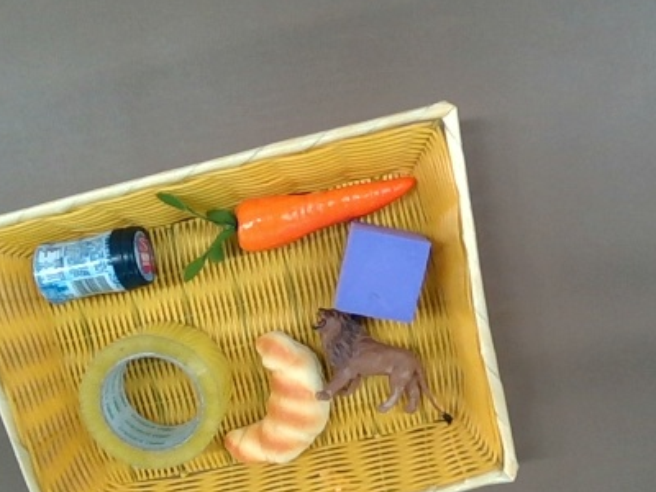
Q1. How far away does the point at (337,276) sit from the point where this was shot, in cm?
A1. 52.9 cm

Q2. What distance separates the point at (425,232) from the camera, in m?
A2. 0.516 m

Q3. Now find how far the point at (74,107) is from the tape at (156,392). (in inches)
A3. 9.6 in

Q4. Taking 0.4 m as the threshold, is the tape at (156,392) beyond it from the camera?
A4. yes

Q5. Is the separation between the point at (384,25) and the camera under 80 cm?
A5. yes

